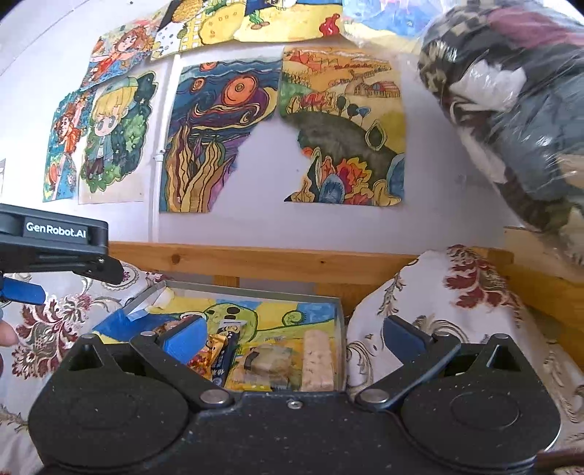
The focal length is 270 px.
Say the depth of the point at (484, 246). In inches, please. 19.8
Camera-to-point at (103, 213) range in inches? 23.1
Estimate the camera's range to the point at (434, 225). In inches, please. 20.4
